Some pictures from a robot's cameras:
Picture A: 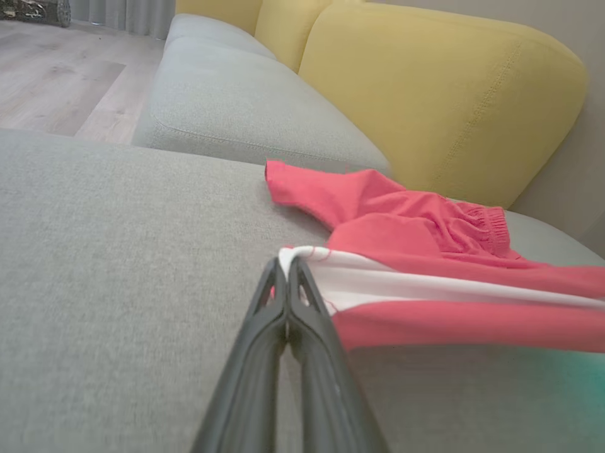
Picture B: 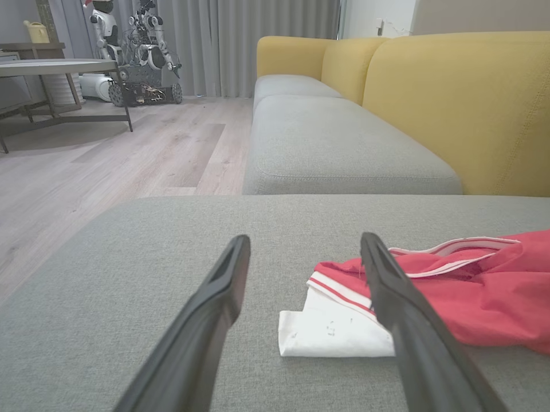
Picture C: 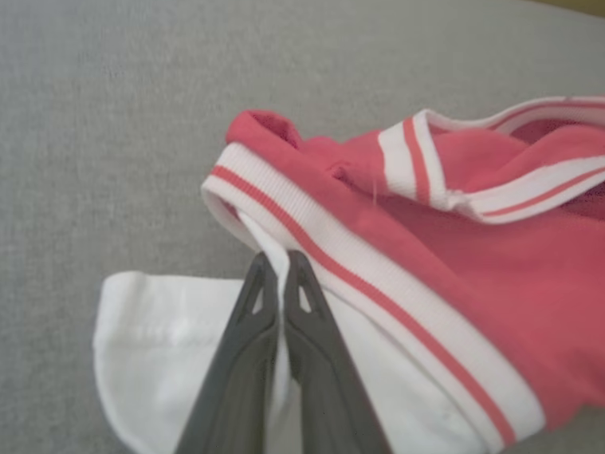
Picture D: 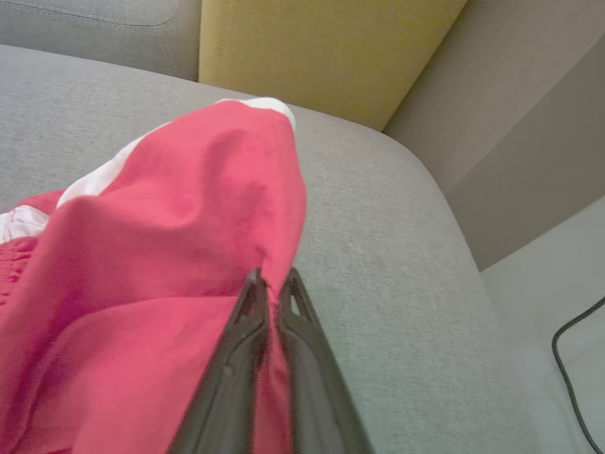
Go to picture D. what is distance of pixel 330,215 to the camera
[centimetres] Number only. 25.9
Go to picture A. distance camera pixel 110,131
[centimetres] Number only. 115.5
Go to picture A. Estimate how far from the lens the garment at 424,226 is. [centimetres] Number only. 30.1
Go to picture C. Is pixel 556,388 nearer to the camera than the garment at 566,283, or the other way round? pixel 556,388
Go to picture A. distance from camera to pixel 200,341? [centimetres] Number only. 17.5
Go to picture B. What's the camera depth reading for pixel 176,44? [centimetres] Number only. 335.7
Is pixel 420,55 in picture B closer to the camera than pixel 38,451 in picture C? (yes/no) no
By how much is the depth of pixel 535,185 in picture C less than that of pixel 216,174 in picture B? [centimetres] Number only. 135.3
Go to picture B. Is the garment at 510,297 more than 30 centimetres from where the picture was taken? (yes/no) no
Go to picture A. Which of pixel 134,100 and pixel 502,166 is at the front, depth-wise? pixel 502,166
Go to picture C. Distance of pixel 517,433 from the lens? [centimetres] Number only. 10.0
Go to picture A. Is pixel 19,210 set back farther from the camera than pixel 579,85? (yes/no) no
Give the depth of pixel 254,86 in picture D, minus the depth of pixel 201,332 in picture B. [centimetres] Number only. 36.6
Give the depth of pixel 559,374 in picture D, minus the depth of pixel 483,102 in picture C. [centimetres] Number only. 27.3
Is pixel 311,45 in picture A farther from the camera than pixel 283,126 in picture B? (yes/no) yes
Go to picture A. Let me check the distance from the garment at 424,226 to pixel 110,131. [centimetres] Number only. 126.5
